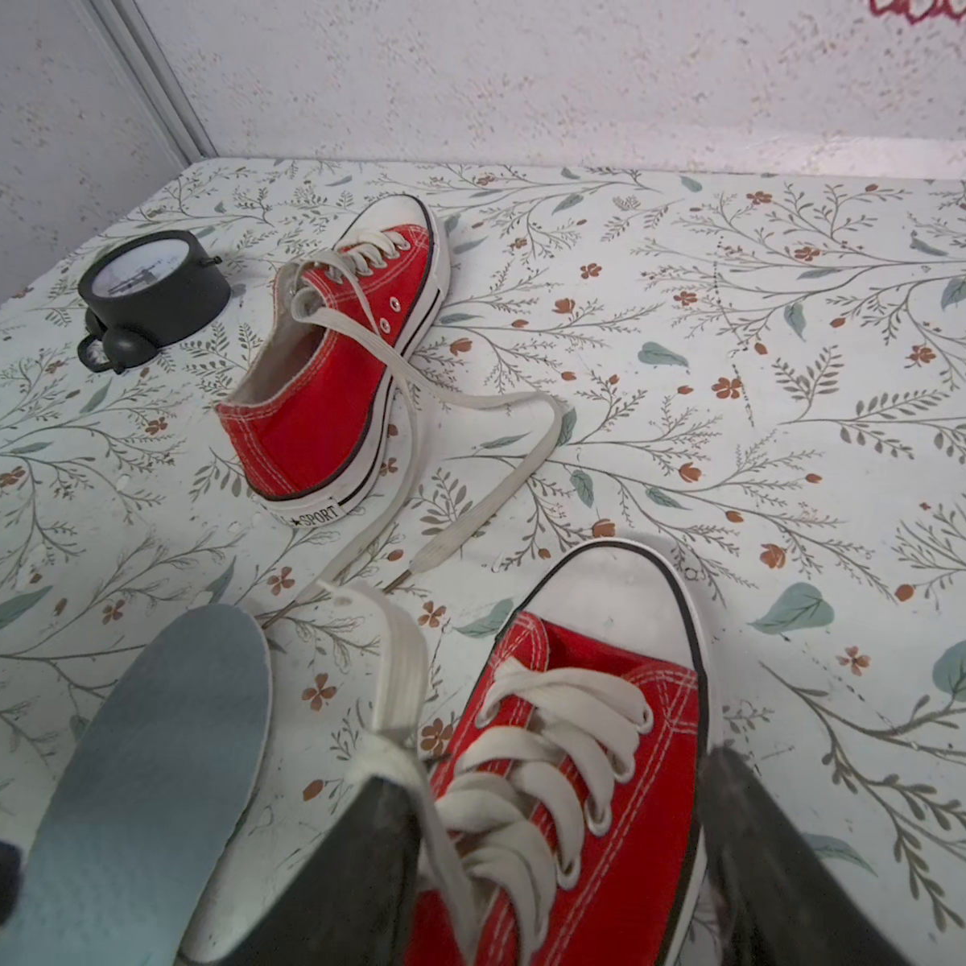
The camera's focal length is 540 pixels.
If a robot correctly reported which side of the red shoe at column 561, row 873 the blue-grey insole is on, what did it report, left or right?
Left.

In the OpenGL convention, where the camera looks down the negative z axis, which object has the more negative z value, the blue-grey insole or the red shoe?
The blue-grey insole.

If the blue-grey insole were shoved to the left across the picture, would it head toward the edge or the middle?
The edge.

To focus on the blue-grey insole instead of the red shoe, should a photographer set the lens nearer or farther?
Farther.

